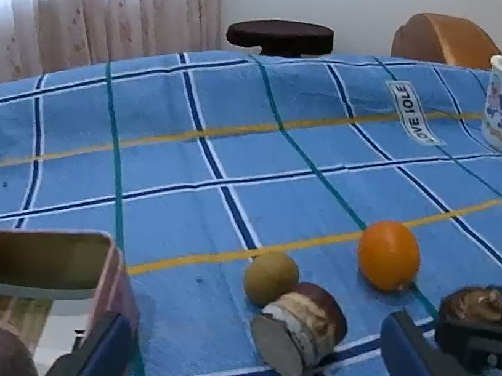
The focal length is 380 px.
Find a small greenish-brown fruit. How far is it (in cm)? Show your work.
Pixel: (273, 272)
Opposite edges: (244, 291), (294, 261)
Size in the image = √((294 − 244)² + (291 − 261)²) = 58 px
Actual size ≈ 2.9 cm
Distance from the camera = focal length × actual size ÷ size in the image = 380 × 2.9 ÷ 58 = 19.0 cm
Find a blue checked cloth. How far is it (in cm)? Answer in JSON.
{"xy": [198, 159], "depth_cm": 30.8}
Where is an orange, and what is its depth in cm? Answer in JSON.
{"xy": [389, 247], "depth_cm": 19.1}
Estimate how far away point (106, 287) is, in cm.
14.1
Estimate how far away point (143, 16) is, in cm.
155.2
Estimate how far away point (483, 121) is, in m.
0.39
